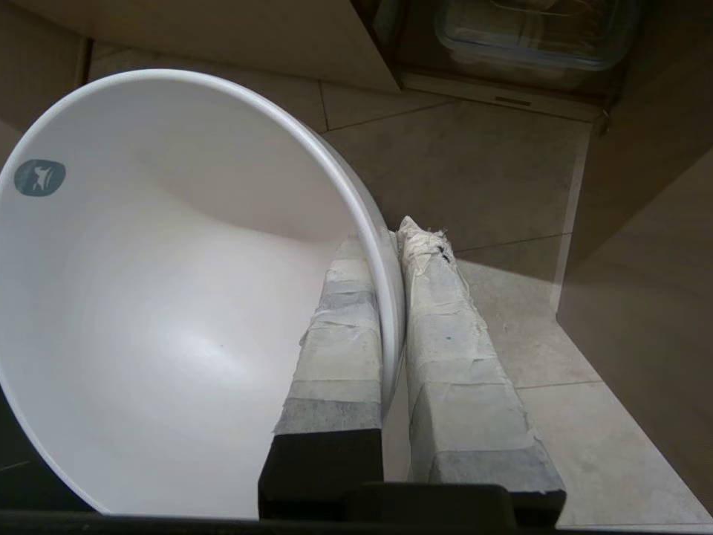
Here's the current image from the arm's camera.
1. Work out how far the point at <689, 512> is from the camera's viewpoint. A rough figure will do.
104 centimeters
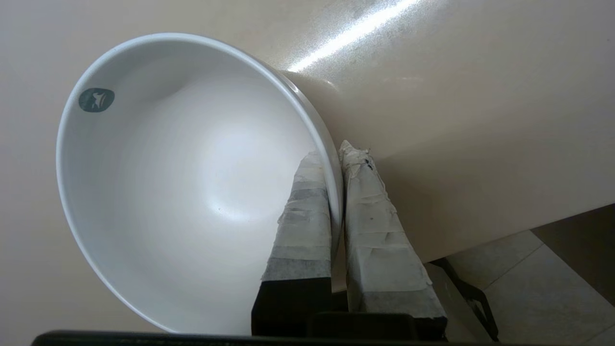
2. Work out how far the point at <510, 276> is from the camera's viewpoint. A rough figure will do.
110 centimeters
